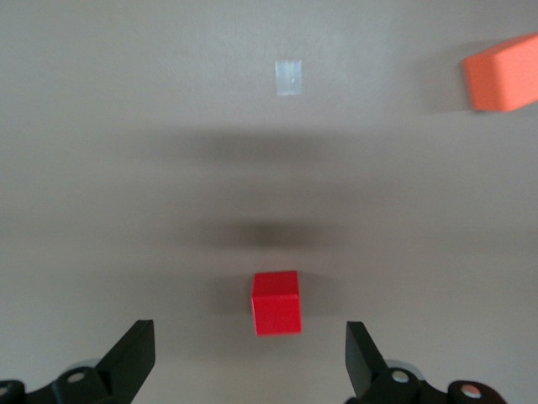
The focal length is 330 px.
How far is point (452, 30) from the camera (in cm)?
29.2
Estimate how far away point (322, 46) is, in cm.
29.7
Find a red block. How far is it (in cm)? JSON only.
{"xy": [275, 289], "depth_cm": 33.7}
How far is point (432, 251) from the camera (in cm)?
36.1
